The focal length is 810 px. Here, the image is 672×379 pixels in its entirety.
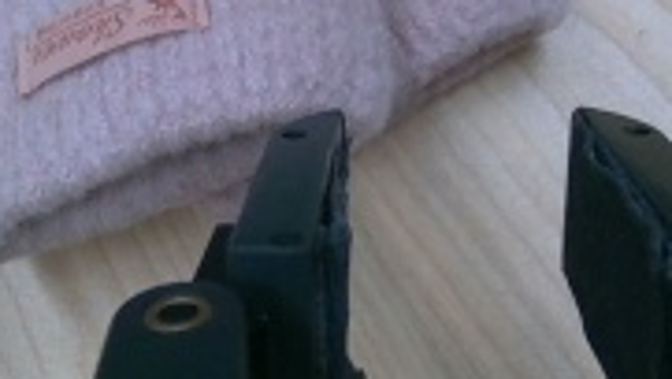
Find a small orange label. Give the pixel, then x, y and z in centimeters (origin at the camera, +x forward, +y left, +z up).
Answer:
(113, 31), at (12.9, 3.5, 2.5)

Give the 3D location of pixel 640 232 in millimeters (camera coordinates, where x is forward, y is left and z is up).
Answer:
(76, -29, -4)

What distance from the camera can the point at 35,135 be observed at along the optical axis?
0.128 m

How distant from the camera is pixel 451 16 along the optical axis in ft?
0.451

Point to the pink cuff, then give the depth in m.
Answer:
(161, 79), 0.126 m

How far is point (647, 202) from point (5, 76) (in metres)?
0.102

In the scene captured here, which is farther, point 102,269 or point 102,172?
point 102,269

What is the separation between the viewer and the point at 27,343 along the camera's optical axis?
0.148 meters

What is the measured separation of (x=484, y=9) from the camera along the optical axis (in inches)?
5.43

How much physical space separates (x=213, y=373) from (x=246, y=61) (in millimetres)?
72

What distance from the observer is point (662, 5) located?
0.158 metres

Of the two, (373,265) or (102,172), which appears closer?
(102,172)

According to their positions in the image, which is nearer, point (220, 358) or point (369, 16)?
point (220, 358)

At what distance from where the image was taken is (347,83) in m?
0.128

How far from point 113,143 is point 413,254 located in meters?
0.058

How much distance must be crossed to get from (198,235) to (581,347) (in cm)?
7.2

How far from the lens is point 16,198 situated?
12.6 centimetres

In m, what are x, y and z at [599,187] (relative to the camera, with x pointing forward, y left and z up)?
(0.088, -0.029, 0.000)

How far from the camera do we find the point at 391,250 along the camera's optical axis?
150 mm
